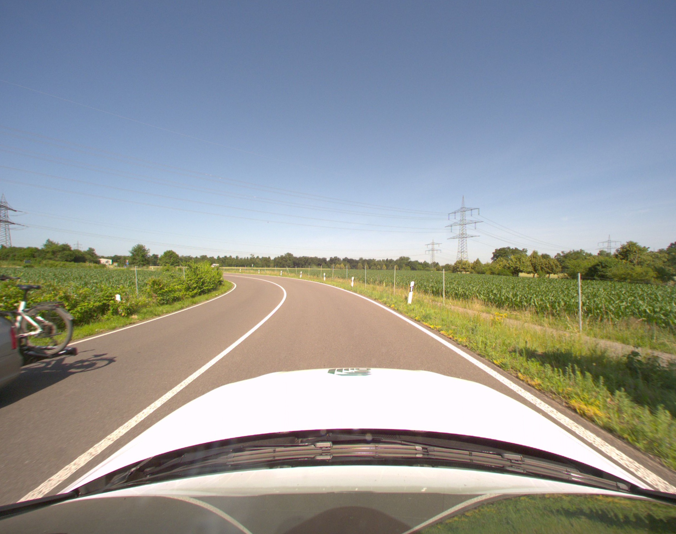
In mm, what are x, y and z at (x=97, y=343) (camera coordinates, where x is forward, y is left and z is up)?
(4975, 4397, -1384)

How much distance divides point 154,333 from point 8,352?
13.4ft

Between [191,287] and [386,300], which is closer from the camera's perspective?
[386,300]

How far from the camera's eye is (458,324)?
6.69 m

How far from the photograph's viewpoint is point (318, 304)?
11.6m

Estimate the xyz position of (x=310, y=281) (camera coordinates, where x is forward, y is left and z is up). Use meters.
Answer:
(31.05, 3.24, -1.70)

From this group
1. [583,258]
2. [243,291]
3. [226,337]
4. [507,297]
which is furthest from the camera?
[583,258]

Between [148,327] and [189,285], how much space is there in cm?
973

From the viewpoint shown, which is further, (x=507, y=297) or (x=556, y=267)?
(x=556, y=267)

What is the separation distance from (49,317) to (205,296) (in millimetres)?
14126

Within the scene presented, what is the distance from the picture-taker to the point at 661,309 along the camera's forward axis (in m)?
9.84

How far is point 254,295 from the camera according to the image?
57.6ft

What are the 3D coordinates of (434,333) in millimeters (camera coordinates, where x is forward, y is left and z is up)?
(5963, -2201, -1506)

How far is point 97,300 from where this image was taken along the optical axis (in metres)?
4.75

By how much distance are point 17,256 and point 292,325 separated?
4579 inches

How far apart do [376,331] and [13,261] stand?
391 ft

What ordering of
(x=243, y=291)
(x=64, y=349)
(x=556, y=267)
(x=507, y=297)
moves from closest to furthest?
1. (x=64, y=349)
2. (x=507, y=297)
3. (x=243, y=291)
4. (x=556, y=267)

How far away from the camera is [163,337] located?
6732mm

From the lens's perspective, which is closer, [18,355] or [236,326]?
[18,355]

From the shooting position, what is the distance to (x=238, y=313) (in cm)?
1006

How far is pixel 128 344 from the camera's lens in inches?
242

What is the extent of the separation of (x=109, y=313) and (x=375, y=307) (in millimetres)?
7900

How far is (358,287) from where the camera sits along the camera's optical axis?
19.0 metres
